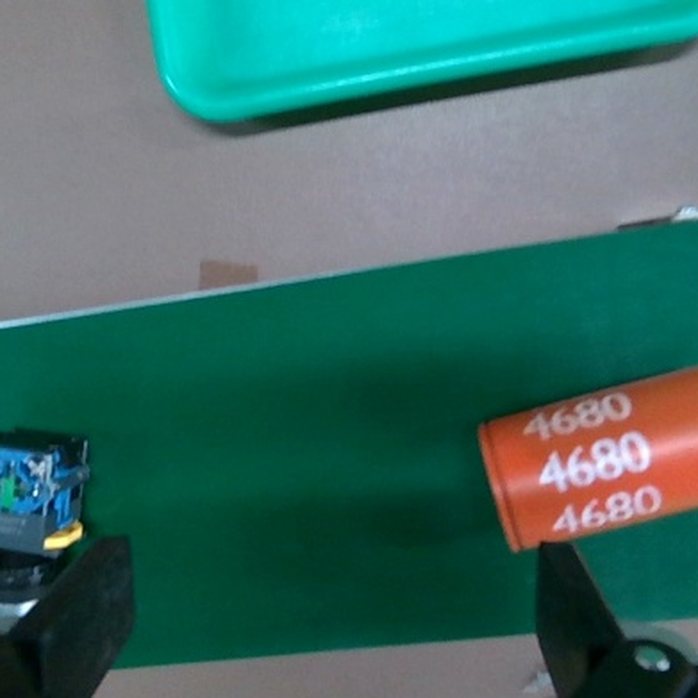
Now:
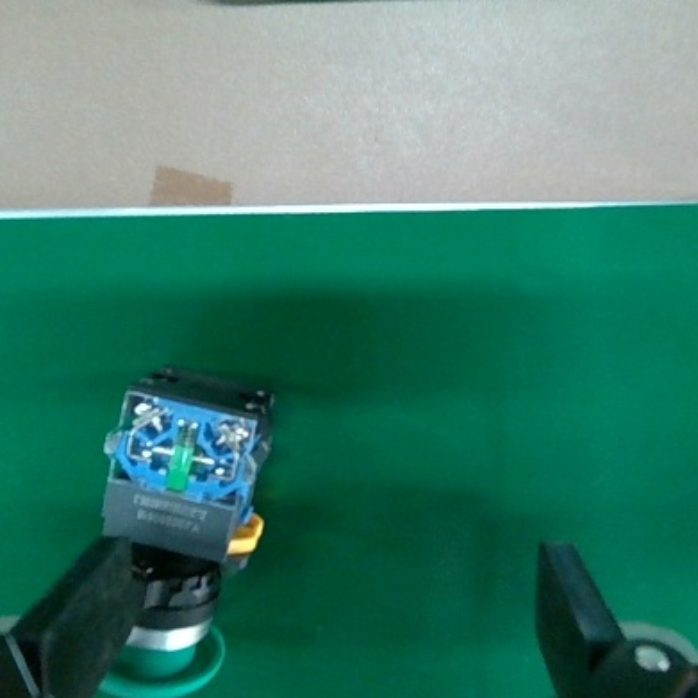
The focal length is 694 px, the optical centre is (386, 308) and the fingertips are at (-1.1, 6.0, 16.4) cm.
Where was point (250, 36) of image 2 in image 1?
[258, 157]
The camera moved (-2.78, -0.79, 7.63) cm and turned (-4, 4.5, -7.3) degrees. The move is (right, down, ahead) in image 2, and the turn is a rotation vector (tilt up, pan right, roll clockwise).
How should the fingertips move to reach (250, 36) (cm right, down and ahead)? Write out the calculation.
Match in image 1: (258, 157)
Lens distortion: small
Corrected for the turn = (258, 157) rotated by (4, -4.5, 7.3) degrees = (222, 83)
Shift in y = 83 − 36 = 47 px
Pixels from centre = 83 − 308 = -225 px
Depth = (focal length × move down − pixels from centre × move ahead) / shift = (694 × (-0.79) − (-225) × 7.63) / 47 = (-548.26 − (-1716.75)) / 47 = 1168.49 / 47 = 24.9 cm
Right of the camera = (x − centre x) × depth / focal length = (250 − 386) × 24.9 / 694 = -4.9 cm
Down from the camera = (y − centre y) × depth / focal length = (36 − 308) × 24.9 / 694 = -9.8 cm
From the fingertips = (right, down, depth) − fingertips = (-4.9, -9.8, 24.9) − (-1.1, 6.0, 16.4) = (-3.8, -15.8, 8.5) cm
Between the fingers? no
